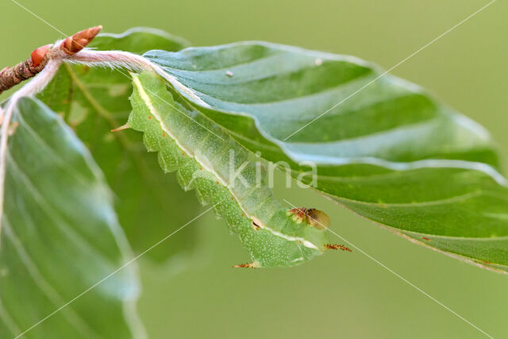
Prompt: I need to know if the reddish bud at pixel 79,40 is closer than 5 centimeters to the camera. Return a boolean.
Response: False

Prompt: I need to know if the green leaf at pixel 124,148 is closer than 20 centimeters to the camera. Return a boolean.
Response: True

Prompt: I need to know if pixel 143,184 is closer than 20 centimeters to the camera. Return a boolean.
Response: True

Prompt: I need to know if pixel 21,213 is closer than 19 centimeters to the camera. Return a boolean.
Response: True

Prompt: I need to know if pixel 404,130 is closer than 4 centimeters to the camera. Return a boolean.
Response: False

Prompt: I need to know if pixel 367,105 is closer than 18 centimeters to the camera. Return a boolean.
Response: True

